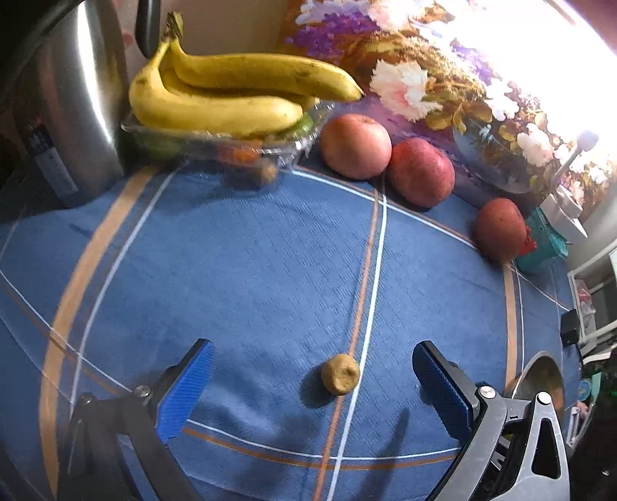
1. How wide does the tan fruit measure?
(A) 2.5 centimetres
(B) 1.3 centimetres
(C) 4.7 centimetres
A
